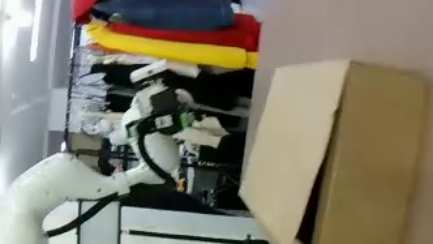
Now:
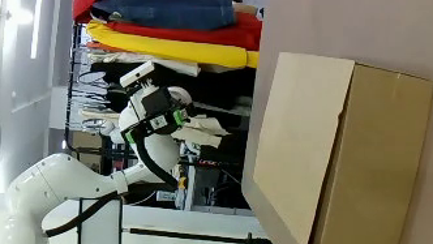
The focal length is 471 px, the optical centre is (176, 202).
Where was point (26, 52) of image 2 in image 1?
[26, 54]
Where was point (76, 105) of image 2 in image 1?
[75, 106]
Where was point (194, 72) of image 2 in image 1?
[194, 73]
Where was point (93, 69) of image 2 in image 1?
[93, 70]
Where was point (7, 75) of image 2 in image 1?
[6, 77]
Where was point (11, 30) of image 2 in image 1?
[11, 32]
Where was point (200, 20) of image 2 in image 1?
[199, 21]
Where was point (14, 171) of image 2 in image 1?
[13, 173]
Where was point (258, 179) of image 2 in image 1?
[256, 179]
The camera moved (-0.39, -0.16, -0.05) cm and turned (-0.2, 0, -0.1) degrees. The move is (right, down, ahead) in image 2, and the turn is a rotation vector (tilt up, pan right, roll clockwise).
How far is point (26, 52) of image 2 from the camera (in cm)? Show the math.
Match in image 1: (26, 54)
Lens distortion: too large to triangulate
Depth: about 500.5 cm
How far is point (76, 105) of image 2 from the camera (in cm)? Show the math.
Match in image 1: (75, 106)
Lens distortion: small
Corrected for the turn = (75, 106) rotated by (0.2, 0, 0.1) degrees = (75, 104)
Shift in x = 75 - 76 = -1 px, too small to triangulate
Depth: about 224.6 cm
